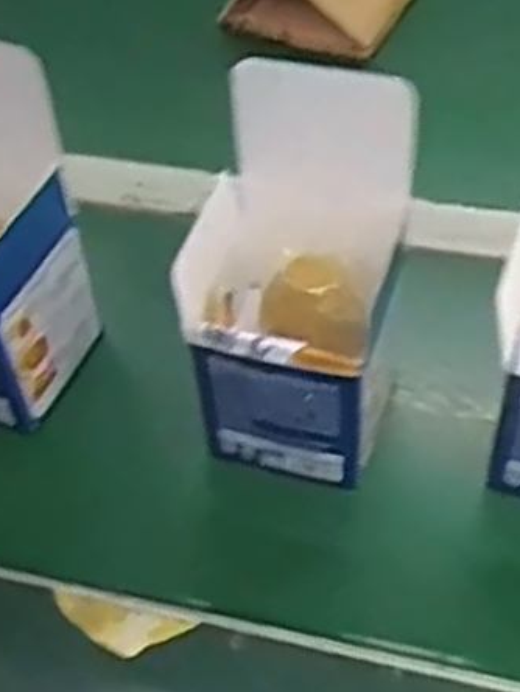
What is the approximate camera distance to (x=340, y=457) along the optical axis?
52.6 centimetres

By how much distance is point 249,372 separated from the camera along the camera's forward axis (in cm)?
49.6

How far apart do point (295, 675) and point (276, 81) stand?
0.834ft

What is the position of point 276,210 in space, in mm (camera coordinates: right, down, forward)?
(7, -62, 505)

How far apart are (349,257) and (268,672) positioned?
0.19 meters

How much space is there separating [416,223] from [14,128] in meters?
0.25

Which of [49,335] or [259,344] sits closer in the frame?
[259,344]

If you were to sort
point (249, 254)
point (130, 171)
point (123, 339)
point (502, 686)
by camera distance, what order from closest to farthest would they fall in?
point (502, 686) → point (249, 254) → point (130, 171) → point (123, 339)

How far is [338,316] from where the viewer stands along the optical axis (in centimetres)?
50.7

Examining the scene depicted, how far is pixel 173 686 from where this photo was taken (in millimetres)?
477

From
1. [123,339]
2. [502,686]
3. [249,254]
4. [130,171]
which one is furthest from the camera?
[123,339]

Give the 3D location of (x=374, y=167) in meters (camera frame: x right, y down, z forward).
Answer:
(0.050, -0.077, 0.482)

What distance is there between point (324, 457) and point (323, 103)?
6.55 inches

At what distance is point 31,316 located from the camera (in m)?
0.54

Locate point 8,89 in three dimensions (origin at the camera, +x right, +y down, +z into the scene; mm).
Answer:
(-113, -116, 500)

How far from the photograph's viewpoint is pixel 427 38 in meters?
0.80

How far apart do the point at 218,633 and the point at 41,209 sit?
0.703 ft

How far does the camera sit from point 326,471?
0.53 meters

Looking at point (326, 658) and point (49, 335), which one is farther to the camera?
point (49, 335)

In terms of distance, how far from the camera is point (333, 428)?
507 mm

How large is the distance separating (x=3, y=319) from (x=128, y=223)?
185mm

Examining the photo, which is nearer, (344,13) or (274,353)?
(274,353)

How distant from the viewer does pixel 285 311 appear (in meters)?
0.52
